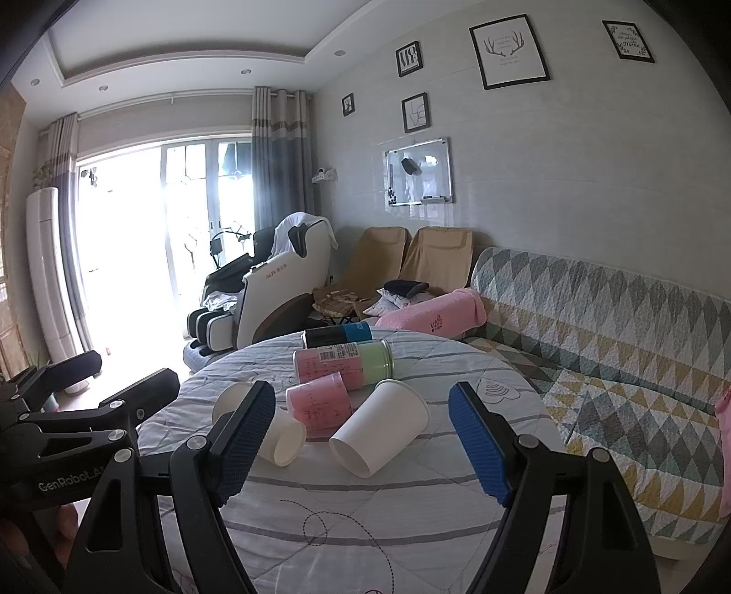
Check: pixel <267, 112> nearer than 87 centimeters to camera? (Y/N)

N.

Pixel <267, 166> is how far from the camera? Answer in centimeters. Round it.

234

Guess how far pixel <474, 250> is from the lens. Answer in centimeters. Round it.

151

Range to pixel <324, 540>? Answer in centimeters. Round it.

17

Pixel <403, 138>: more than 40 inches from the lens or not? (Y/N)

Y.

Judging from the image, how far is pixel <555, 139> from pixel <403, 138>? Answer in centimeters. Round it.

109

